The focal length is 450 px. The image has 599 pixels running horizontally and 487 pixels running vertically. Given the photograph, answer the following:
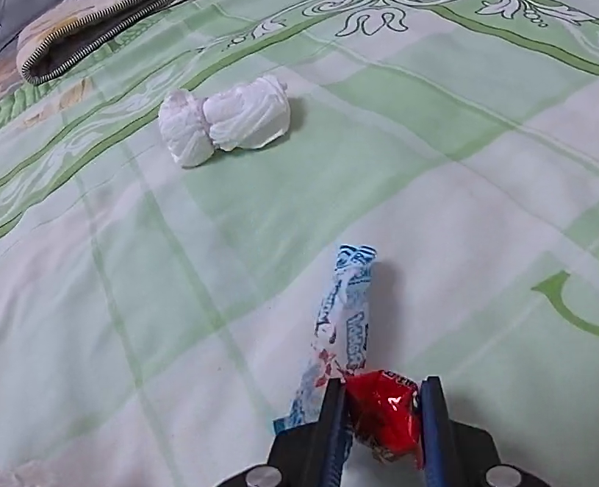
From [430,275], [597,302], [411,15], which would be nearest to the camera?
[597,302]

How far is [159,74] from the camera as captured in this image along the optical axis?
39.8cm

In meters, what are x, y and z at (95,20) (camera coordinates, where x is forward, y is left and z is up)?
(0.578, 0.325, 0.336)

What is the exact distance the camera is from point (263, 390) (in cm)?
15.4

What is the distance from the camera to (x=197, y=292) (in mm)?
196

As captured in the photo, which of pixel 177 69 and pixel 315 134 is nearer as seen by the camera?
pixel 315 134

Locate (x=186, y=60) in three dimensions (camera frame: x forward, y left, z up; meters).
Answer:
(0.398, 0.113, 0.172)

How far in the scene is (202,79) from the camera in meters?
0.351

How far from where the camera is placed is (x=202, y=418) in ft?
0.506

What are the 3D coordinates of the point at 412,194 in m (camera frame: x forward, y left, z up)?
(0.192, -0.049, 0.022)

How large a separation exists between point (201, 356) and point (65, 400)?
77 mm

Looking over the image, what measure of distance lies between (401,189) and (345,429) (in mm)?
119

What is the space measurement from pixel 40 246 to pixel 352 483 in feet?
0.838

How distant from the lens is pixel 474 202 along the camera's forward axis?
17.8 centimetres

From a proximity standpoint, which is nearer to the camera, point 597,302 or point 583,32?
point 597,302

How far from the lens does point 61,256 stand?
0.256 metres

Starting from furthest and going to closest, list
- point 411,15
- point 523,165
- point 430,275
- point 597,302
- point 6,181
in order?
point 6,181
point 411,15
point 523,165
point 430,275
point 597,302

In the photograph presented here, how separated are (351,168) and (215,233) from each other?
0.073 metres

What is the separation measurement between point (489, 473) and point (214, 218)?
18.2 cm

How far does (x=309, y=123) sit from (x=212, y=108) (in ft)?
0.188

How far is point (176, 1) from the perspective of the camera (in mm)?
602

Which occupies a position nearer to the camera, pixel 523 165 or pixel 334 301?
pixel 334 301

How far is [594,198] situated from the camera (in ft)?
0.522
